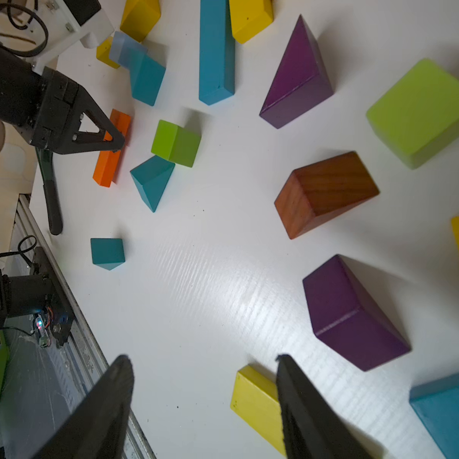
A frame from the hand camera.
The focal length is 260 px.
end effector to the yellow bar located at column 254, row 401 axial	0.045 m
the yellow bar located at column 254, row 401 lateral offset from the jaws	Right: 0.036 m
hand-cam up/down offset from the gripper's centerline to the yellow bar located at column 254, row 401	Down: 0.092 m
